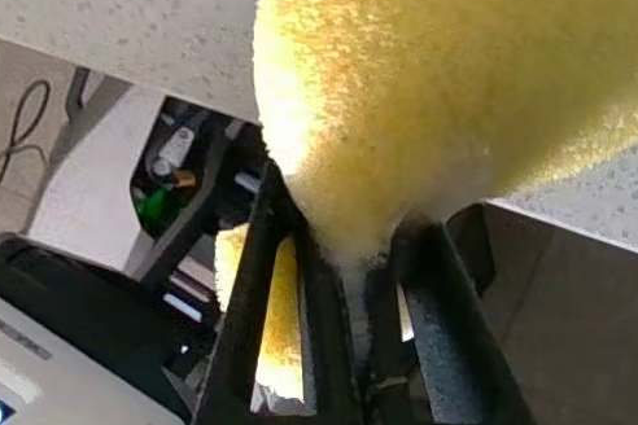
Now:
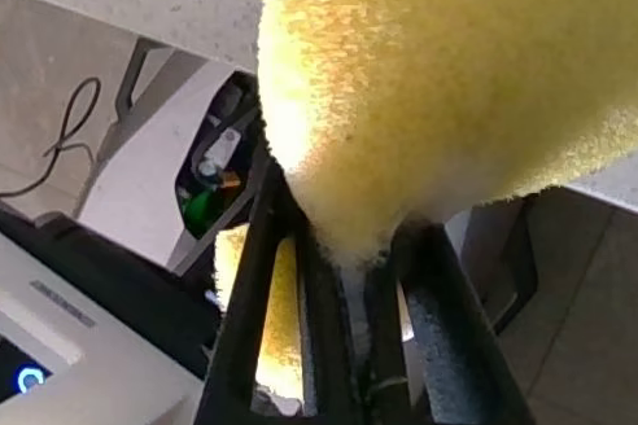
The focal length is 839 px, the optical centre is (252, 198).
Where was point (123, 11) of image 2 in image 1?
[67, 43]
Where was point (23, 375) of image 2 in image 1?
out of view
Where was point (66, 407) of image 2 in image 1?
out of view
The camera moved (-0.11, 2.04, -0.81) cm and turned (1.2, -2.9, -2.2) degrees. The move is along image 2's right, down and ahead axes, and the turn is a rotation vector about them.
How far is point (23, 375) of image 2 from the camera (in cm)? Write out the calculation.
Same point in image 1: out of view, so can't triangulate
Estimated depth ≈ 47.1 cm
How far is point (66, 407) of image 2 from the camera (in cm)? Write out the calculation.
Same point in image 1: out of view, so can't triangulate
Estimated depth ≈ 35.4 cm
